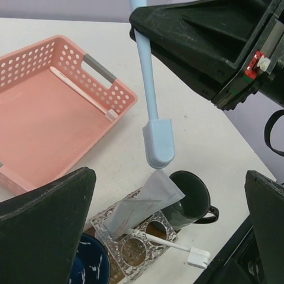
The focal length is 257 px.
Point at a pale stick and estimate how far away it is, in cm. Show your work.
Pixel: (69, 82)
Endpoints: (53, 67), (114, 118)
Size in the image = sqrt((114 - 53)**2 + (118 - 67)**2) = 80 px
Real size ~ 17.9 cm
Distance = focal length * real size / size in the image = 257 * 17.9 / 80 = 57.5 cm
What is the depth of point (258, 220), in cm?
12.4
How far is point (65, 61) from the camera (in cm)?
55.1
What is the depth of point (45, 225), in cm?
9.6
